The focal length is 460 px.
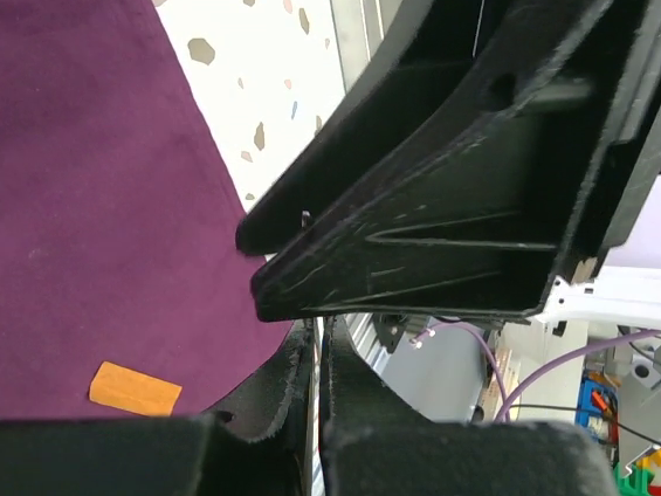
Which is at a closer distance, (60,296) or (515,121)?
(515,121)

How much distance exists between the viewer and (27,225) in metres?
0.20

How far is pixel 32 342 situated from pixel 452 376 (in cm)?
71.7

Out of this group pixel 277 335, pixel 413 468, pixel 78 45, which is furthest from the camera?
pixel 277 335

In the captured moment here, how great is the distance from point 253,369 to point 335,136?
0.831 feet

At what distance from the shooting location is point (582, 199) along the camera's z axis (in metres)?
0.11

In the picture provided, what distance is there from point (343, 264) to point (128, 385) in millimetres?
191

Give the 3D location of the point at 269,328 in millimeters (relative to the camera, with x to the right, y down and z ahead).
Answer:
(-47, 62, 354)

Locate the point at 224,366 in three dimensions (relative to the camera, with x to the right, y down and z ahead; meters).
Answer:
(-0.073, 0.081, 0.317)

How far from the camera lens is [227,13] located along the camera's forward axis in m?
0.29

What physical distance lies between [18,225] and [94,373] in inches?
3.33

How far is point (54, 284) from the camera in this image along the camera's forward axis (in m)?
0.22

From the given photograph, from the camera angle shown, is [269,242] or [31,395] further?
[31,395]

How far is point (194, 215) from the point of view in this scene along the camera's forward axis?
0.923ft

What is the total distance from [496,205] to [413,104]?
37 mm

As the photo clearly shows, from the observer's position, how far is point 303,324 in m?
0.13

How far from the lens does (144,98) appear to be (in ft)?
0.80

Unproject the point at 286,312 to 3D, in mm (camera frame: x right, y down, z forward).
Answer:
(-12, 17, 124)

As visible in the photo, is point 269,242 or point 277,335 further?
point 277,335

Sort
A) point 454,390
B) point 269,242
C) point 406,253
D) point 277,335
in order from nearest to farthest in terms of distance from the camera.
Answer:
1. point 406,253
2. point 269,242
3. point 277,335
4. point 454,390

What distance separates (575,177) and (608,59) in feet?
0.09

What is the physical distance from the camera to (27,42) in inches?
7.66

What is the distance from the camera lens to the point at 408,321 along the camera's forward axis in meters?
0.57
